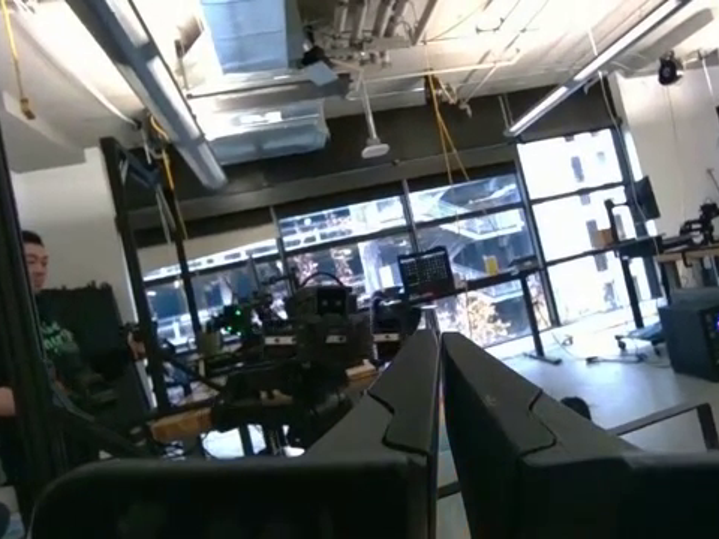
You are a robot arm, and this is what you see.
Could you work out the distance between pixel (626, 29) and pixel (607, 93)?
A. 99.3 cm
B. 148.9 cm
A
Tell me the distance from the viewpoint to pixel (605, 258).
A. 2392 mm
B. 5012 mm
B
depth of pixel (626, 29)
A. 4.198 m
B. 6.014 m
A
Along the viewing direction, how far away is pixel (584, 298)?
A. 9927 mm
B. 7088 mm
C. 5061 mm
C
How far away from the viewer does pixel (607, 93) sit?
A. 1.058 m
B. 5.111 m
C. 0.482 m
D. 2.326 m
B
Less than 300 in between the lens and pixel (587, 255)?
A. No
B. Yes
B
